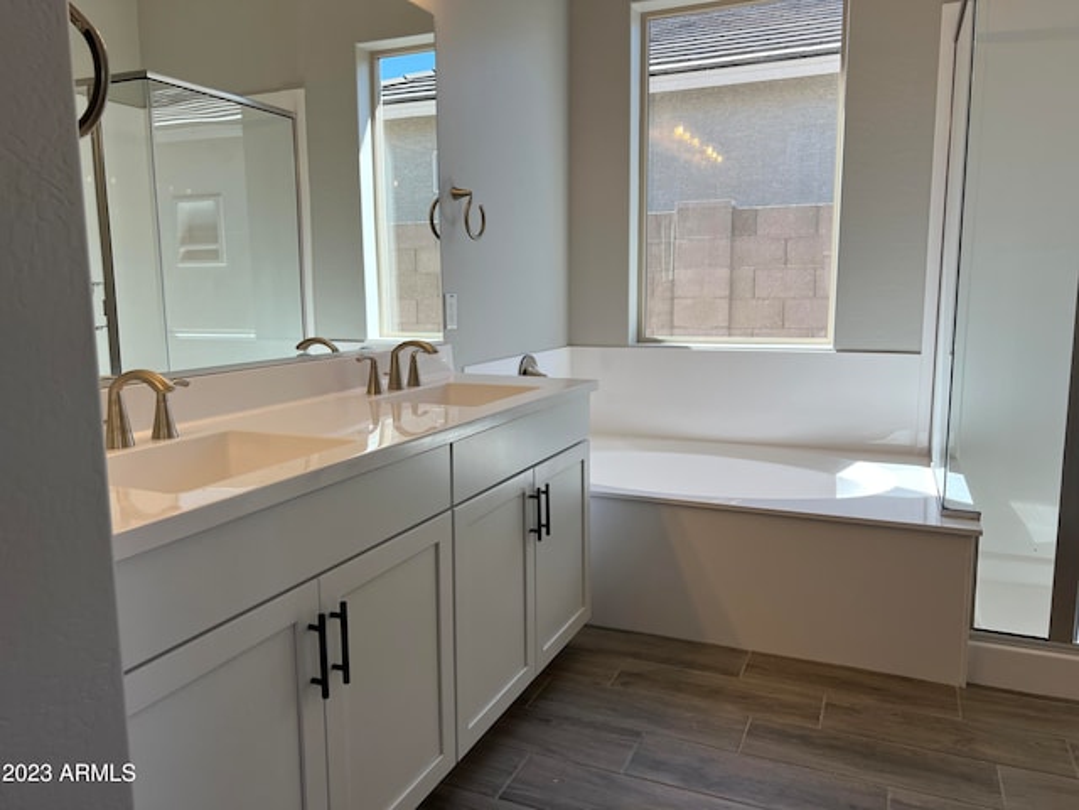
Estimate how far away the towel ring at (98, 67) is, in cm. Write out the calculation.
Edge pixels: (73, 3), (83, 137)
Physical size: about 22.7 cm
Apparent size = sqrt((83 - 73)^2 + (137 - 3)^2) = 134 px
Focal length: about 800 px
Depth = focal length * physical size / apparent size = 800 * 22.7 / 134 = 135.5 cm
